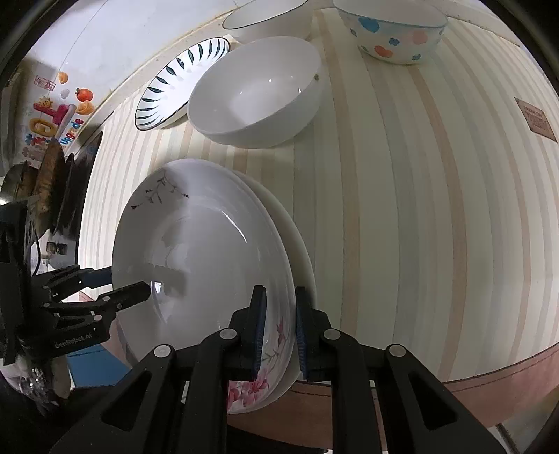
Operator: What's the camera's distance to the blue-leaf plate at (174, 87)?
Robot: 25.8 cm.
Operator: Along the viewing direction, how far away is the white bowl at (254, 94)?
Robot: 18.2 cm.
Operator: Length of the straight line joining the point at (146, 76) and the white bowl at (254, 94)?
Robot: 34.9 cm.
Operator: So which is further, the point at (146, 76) or the point at (357, 334)?
Robot: The point at (146, 76).
Operator: Please tell me whether the point at (181, 79) or the point at (337, 158) is farther from the camera.
Robot: The point at (181, 79).
Operator: Find the distance between the point at (166, 80) and the camera.
Robot: 25.4 cm.
